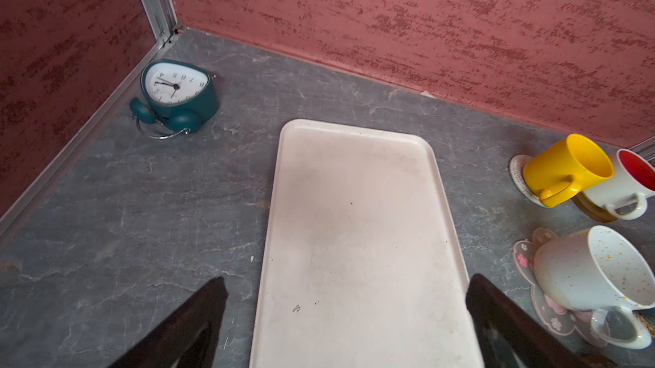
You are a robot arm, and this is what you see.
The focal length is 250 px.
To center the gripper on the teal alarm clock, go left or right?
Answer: Left
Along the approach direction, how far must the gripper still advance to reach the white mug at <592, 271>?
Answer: About 0.138 m
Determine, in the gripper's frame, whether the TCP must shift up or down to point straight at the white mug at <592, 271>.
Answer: Down
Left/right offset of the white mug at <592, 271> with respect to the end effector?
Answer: 0.300 m to the right
